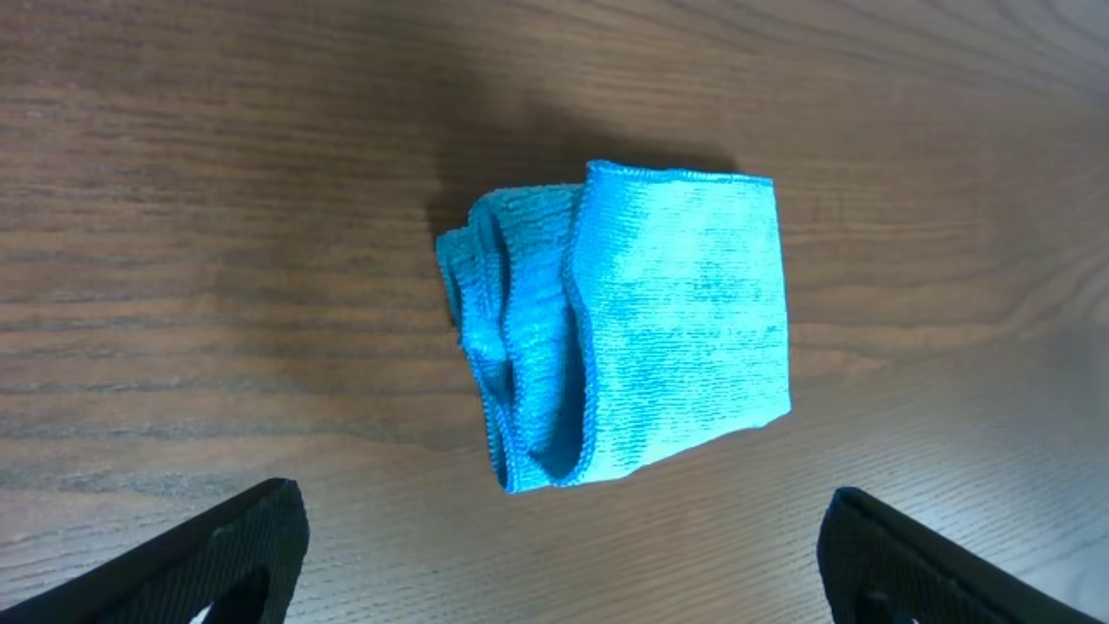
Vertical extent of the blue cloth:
5.5 centimeters
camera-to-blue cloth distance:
22.1 centimeters
